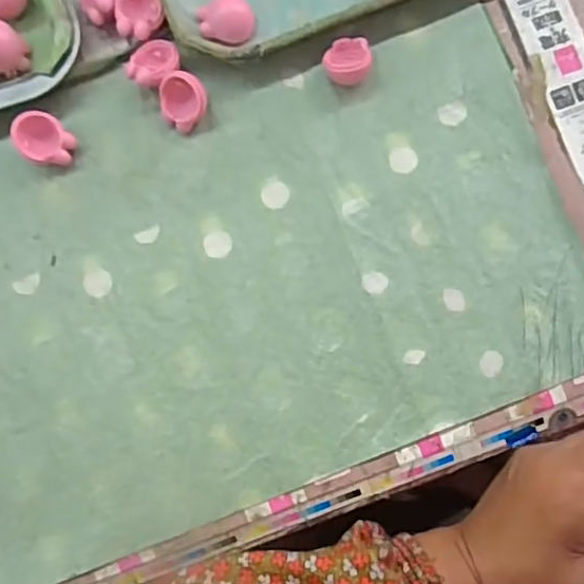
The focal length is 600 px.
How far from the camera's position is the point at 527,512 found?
0.298 metres

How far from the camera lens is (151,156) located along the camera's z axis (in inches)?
15.92

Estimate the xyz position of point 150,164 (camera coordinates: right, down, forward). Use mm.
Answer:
(-86, -77, 403)

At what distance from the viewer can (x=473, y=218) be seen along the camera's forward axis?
0.370 metres

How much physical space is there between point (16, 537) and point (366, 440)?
216 mm

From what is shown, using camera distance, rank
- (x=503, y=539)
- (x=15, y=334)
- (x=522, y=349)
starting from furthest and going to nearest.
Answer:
(x=15, y=334) → (x=522, y=349) → (x=503, y=539)

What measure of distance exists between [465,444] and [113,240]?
249 mm

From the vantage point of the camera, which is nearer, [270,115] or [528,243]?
[528,243]

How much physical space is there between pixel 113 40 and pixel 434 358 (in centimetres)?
28.5

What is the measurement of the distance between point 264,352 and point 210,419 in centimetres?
5.2

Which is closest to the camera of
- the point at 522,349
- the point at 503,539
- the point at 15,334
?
the point at 503,539

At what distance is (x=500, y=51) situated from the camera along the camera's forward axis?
383 mm

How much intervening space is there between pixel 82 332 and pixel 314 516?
18.1 cm

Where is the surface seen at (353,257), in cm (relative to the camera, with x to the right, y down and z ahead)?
(3.8, -2.0, 37.2)

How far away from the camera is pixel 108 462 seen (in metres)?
0.366

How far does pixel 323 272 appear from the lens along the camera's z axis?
0.373 meters

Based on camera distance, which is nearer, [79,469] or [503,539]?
[503,539]

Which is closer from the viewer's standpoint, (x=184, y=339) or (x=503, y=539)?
(x=503, y=539)

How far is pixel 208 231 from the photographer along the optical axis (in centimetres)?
38.9

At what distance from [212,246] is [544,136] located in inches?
8.52

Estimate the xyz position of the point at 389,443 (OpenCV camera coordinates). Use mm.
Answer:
(58, 90, 347)

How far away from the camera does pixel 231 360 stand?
0.371 meters

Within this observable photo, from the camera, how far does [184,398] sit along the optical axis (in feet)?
1.213
